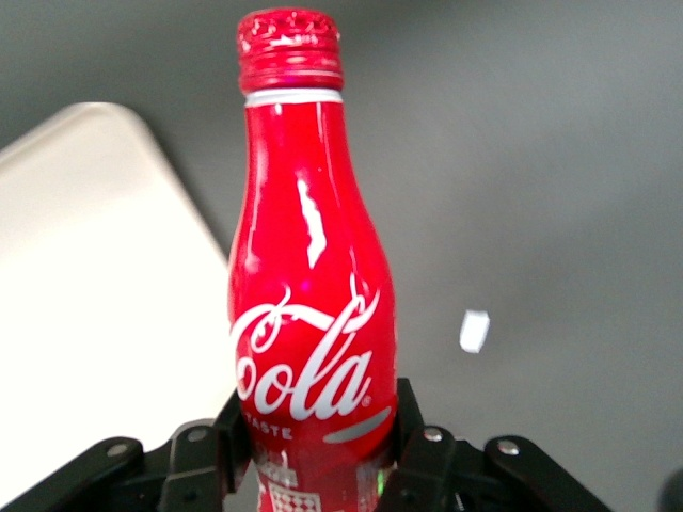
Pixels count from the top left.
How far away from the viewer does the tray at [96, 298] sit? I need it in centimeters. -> 32.4 centimeters from the camera.
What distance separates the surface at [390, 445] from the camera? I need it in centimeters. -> Maybe 12.5 centimeters.
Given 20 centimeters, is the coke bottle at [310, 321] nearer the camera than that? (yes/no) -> yes
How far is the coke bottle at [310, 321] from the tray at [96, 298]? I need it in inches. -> Roughly 11.6 inches in a straight line.
